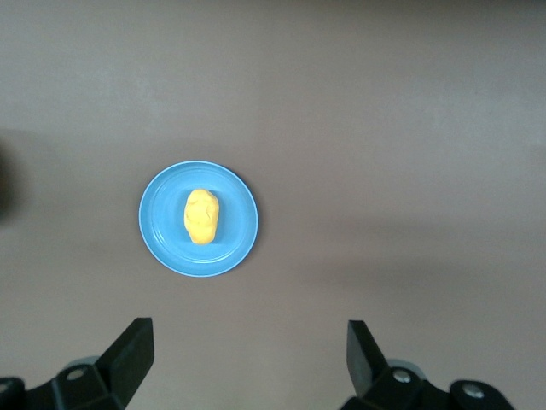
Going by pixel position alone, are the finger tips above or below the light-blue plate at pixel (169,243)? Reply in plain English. The finger tips appear below the light-blue plate at pixel (169,243) in the picture.
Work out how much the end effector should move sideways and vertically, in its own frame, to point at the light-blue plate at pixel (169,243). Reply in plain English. It's 167mm to the left and 51mm down.
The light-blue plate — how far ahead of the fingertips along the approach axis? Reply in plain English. About 401mm along the axis.
